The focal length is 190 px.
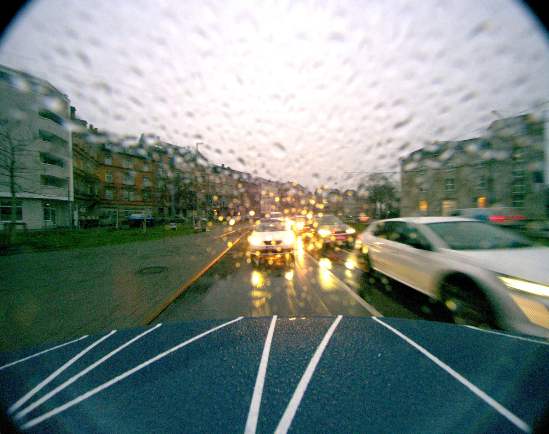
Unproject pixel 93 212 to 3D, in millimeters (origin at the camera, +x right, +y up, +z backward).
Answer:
(-34801, 1228, -36882)

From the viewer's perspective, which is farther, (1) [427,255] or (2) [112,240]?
(2) [112,240]

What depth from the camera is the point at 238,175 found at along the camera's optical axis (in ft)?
237

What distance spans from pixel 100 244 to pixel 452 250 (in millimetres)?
15546

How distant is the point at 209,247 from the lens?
10.3m

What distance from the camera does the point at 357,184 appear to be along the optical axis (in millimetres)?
67585

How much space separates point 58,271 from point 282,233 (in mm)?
7275

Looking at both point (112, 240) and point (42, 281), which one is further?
point (112, 240)

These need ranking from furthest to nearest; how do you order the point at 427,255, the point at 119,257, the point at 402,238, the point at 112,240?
the point at 112,240 > the point at 119,257 > the point at 402,238 > the point at 427,255

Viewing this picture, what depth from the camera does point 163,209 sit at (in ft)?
165

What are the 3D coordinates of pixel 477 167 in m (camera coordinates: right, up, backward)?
(33.93, 8.71, -32.33)

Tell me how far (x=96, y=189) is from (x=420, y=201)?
6029cm

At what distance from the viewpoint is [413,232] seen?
3.57 metres

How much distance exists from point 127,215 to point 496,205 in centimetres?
6977

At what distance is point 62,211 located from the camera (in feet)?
91.3

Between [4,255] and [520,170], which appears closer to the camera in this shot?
[4,255]

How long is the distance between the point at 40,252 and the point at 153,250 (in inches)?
185

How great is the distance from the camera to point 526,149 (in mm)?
28195

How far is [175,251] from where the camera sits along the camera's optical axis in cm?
888

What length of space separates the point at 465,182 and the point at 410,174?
26.6ft

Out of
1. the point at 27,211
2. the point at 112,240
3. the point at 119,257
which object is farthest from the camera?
the point at 27,211

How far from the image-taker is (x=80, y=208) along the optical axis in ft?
103

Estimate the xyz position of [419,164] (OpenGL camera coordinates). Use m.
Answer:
(27.43, 10.46, -36.69)
